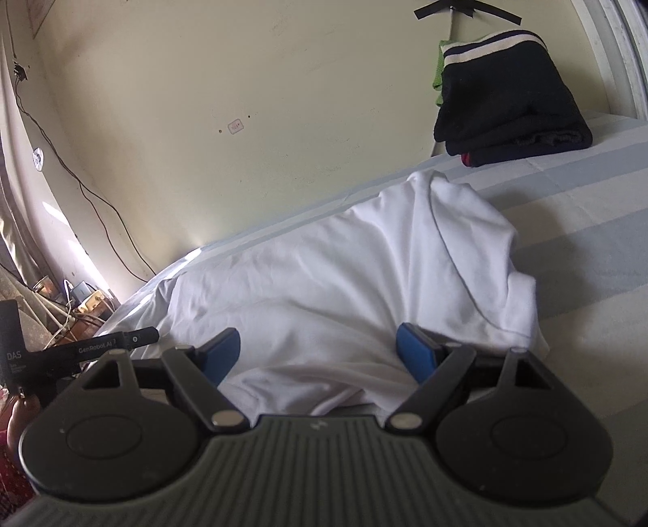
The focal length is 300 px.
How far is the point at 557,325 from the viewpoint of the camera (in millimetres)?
105

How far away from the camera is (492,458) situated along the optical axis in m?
0.040

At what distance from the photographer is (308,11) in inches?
15.04

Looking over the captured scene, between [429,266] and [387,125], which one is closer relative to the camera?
[429,266]

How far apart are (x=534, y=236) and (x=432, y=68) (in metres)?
0.367

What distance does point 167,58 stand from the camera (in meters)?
0.480

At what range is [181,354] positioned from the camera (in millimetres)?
86

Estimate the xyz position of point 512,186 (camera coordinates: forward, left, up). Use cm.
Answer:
(22.9, -17.9, 6.9)

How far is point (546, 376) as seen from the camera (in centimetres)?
6.2

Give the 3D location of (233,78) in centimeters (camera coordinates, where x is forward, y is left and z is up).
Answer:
(48.2, 15.9, 34.9)

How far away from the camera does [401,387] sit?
4.46 inches

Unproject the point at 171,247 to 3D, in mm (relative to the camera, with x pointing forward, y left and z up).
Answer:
(764, 403, 40)

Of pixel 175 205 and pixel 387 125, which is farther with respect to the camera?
pixel 175 205

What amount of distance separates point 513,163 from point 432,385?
304 millimetres

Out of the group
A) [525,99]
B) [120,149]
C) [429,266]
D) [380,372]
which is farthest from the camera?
[120,149]

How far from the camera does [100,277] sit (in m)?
0.719

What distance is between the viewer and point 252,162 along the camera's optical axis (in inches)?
22.45

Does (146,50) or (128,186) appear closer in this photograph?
(146,50)

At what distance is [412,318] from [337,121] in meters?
0.435

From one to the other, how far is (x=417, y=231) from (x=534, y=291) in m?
0.076

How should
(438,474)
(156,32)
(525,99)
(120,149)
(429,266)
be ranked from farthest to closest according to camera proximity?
1. (120,149)
2. (156,32)
3. (525,99)
4. (429,266)
5. (438,474)

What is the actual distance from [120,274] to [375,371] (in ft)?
2.959

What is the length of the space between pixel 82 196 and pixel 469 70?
3.218 ft
